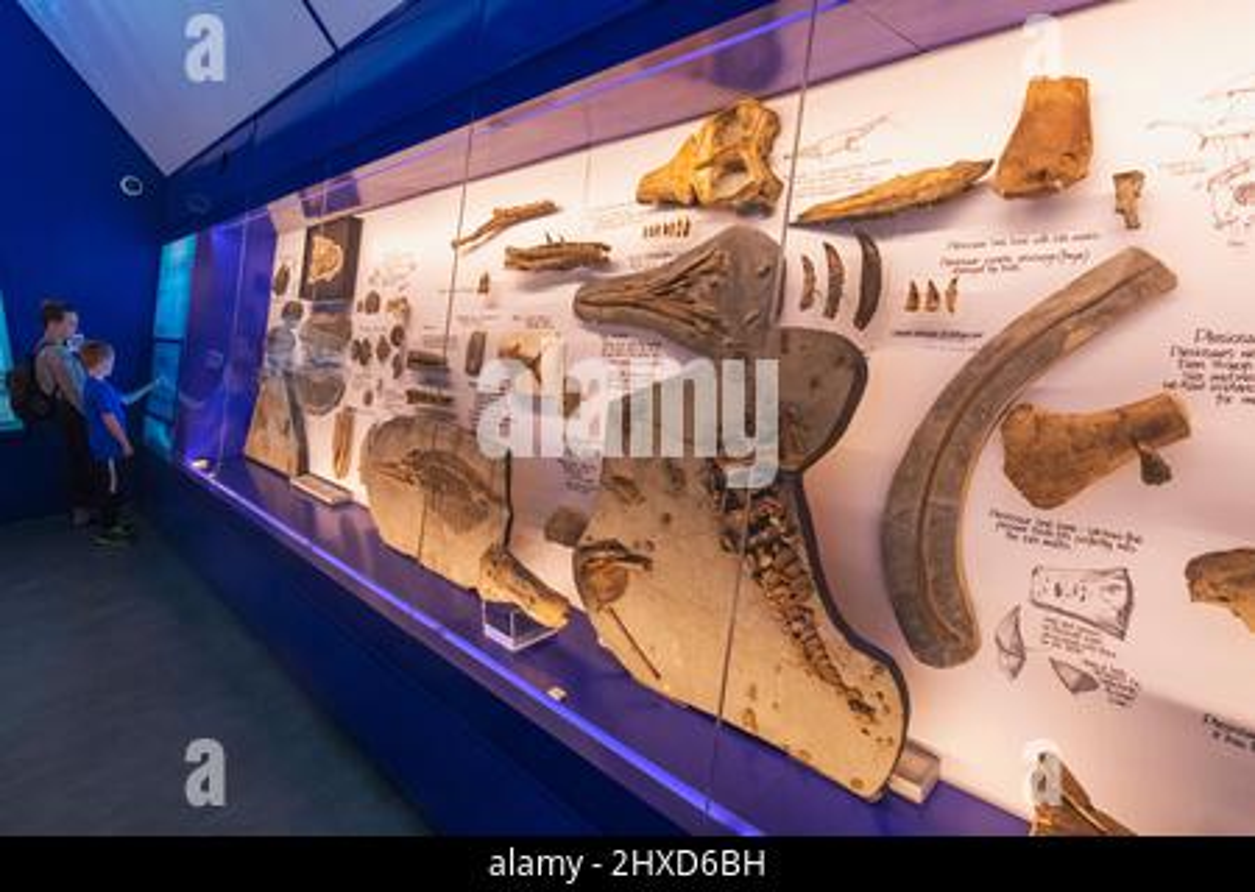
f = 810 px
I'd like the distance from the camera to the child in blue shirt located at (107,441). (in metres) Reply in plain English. The child in blue shirt located at (107,441) lies at roughly 4.387 metres from the camera.
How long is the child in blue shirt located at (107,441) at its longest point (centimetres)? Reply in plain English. The span of the child in blue shirt located at (107,441) along its longest direction is 110.0 centimetres.
